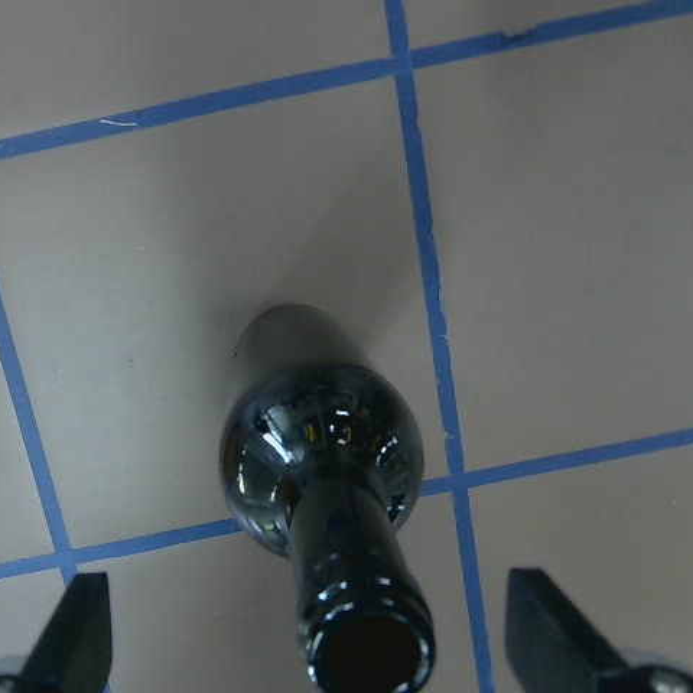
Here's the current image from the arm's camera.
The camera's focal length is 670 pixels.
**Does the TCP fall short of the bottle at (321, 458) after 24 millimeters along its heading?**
Yes.

